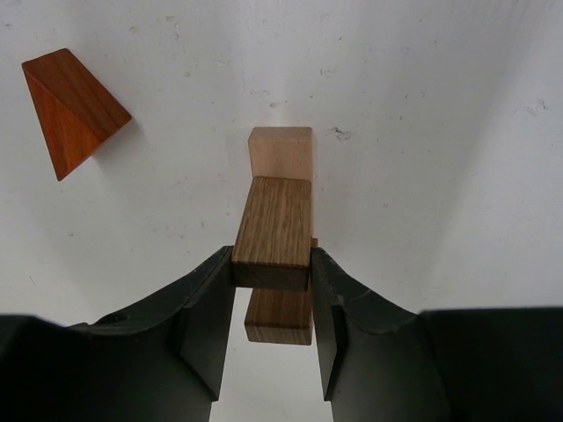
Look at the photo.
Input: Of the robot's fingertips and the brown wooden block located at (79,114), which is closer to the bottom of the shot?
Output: The robot's fingertips.
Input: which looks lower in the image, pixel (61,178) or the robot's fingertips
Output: The robot's fingertips.
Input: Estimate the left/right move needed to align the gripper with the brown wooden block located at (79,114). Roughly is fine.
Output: Left by 8 centimeters.
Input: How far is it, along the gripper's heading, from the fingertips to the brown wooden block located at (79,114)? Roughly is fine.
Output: 5 centimeters.
